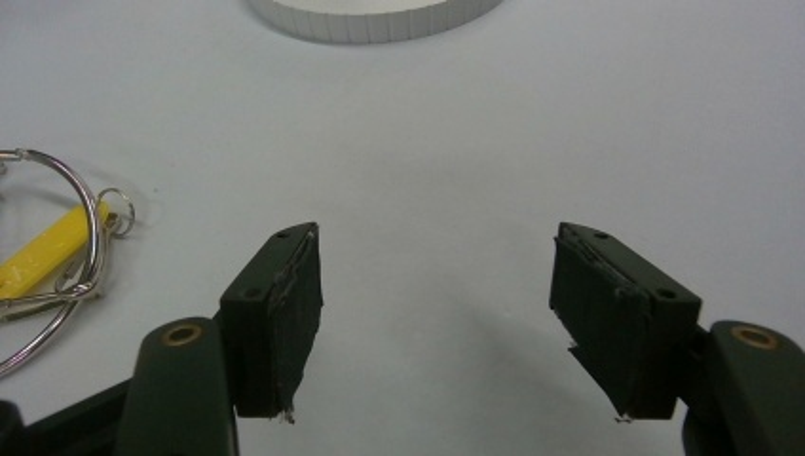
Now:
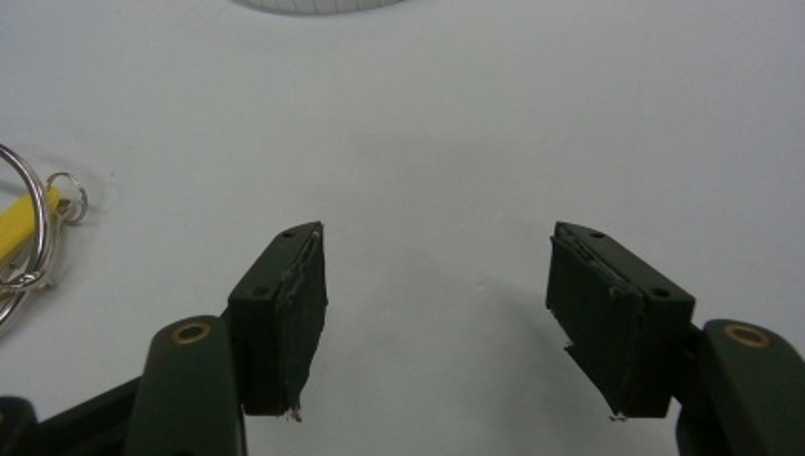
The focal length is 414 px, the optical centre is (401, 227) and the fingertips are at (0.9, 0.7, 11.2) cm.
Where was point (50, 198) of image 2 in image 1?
[100, 212]
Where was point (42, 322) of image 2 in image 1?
[92, 330]
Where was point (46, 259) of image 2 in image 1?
[97, 270]
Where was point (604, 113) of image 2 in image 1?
[616, 135]
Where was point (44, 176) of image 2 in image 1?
[95, 190]
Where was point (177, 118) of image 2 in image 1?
[217, 139]
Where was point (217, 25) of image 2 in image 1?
[254, 50]
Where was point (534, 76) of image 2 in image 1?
[549, 101]
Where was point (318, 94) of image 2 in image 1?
[347, 118]
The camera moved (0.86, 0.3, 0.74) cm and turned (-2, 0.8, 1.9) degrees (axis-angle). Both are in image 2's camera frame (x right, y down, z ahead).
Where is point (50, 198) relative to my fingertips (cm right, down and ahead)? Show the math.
Match in image 1: (100, 212)
Lens distortion: small
With the camera's turn undone = (100, 212) rotated by (2, -0.8, -1.9) degrees = (90, 207)
Disparity in x = 90 − 50 = 40 px
Pixels from centre = 90 − 401 = -311 px
Depth = (focal length × move right − pixels from centre × move ahead) / disparity = (414 × 0.86 − (-311) × 0.74) / 40 = (356.04 − (-230.14)) / 40 = 586.18 / 40 = 14.7 cm
Right of the camera = (x − centre x) × depth / focal length = (50 − 401) × 14.7 / 414 = -12.5 cm
Down from the camera = (y − centre y) × depth / focal length = (198 − 227) × 14.7 / 414 = -1.0 cm
From the fingertips = (right, down, depth) − fingertips = (-12.5, -1.0, 14.7) − (0.9, 0.7, 11.2) = (-13.4, -1.7, 3.5) cm
Would closing now pinch that exact spot? no
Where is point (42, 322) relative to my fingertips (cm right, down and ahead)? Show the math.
Match in image 1: (92, 330)
Lens distortion: small
With the camera's turn undone = (92, 330) rotated by (2, -0.8, -1.9) degrees = (89, 326)
Disparity in x = 89 − 42 = 47 px
Pixels from centre = 89 − 401 = -312 px
Depth = (focal length × move right − pixels from centre × move ahead) / disparity = (414 × 0.86 − (-312) × 0.74) / 47 = (356.04 − (-230.88)) / 47 = 586.92 / 47 = 12.5 cm
Right of the camera ≈ -11.0 cm
Down from the camera ≈ 2.9 cm
From the fingertips = (right, down, depth) − fingertips = (-11.0, 2.9, 12.5) − (0.9, 0.7, 11.2) = (-11.9, 2.2, 1.3) cm
Would closing now pinch that exact spot? no
